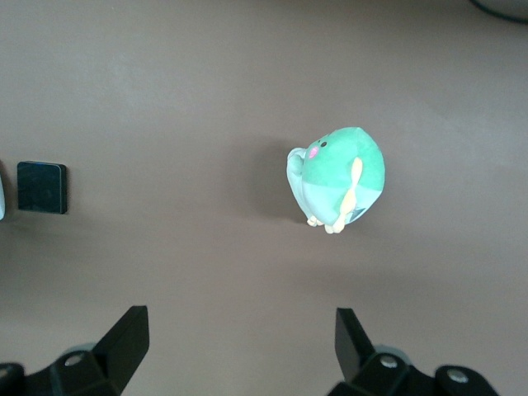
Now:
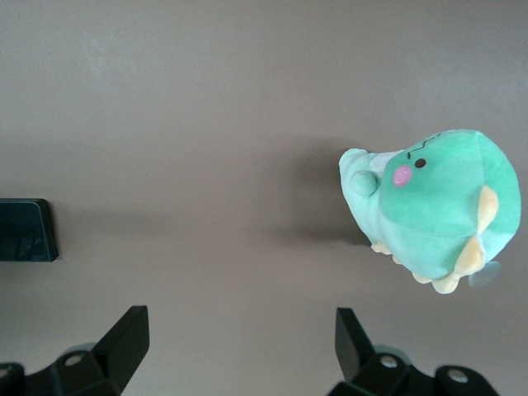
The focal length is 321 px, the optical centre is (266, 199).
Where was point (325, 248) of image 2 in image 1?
[274, 223]
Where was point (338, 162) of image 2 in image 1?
[287, 157]
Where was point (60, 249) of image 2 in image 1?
[71, 205]
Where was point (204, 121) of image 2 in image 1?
[192, 118]
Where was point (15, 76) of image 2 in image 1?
[60, 73]
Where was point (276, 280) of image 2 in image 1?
[235, 247]
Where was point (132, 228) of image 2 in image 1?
[128, 194]
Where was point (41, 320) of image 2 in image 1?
[43, 265]
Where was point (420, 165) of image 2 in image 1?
[323, 145]
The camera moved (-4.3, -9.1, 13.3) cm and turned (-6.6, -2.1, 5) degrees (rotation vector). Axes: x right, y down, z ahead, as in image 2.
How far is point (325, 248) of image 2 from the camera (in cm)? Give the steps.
Same point in image 1: (274, 223)
Lens distortion: small
Without the rotation = (274, 223) rotated by (6.6, 2.1, -5) degrees = (286, 185)
Parallax in y = 185 - 248 = -63 px
Pixels from centre = 185 - 199 = -14 px
Depth = (focal length * move down - pixels from centre * move ahead) / parallax = (321 * (-9.1) - (-14) * 13.3) / (-63) = (-2921.1 - (-186.2)) / (-63) = -2734.9 / (-63) = 43.4 cm
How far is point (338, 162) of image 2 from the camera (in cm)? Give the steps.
Same point in image 1: (287, 157)
Lens distortion: small
Without the rotation = (287, 157) rotated by (6.6, 2.1, -5) degrees = (294, 116)
Parallax in y = 116 - 162 = -46 px
Pixels from centre = 116 - 199 = -83 px
Depth = (focal length * move down - pixels from centre * move ahead) / parallax = (321 * (-9.1) - (-83) * 13.3) / (-46) = (-2921.1 - (-1103.9)) / (-46) = -1817.2 / (-46) = 39.5 cm
